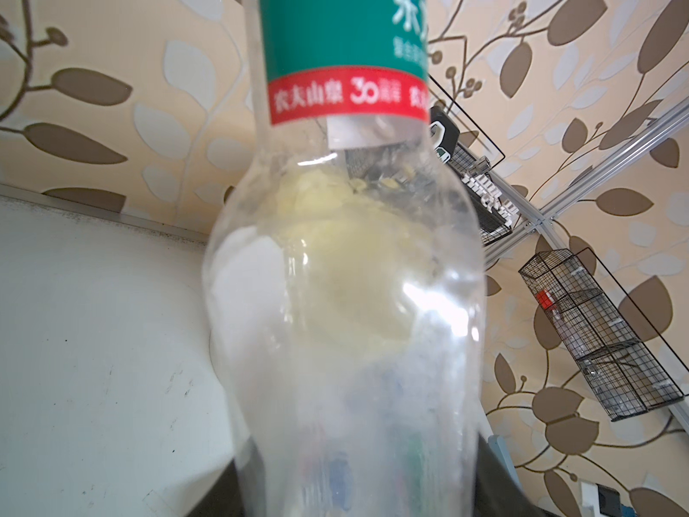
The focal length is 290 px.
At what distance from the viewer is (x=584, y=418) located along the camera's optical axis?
0.685m

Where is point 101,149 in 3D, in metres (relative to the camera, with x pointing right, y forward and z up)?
(-0.366, 0.468, 0.155)

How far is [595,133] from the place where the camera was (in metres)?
0.639

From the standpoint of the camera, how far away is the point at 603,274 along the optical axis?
0.698 metres

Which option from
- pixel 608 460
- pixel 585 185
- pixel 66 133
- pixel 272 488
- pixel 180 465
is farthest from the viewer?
pixel 585 185

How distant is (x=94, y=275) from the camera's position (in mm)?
463

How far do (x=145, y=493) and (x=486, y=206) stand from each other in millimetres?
607

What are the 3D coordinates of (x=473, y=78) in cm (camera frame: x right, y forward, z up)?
(22.7, 48.8, 29.4)

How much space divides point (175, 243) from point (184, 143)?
17.8 cm

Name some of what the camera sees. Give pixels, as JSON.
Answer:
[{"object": "clear plastic bottle", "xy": [348, 290]}]

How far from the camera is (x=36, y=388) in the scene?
1.196 ft

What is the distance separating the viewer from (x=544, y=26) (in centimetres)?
44.6

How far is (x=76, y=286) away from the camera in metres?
0.442

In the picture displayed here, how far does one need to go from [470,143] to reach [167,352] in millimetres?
658

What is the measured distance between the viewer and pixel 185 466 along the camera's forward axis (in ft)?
1.299

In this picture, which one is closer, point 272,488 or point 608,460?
point 272,488

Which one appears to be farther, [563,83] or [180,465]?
[563,83]

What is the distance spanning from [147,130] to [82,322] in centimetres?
27.1
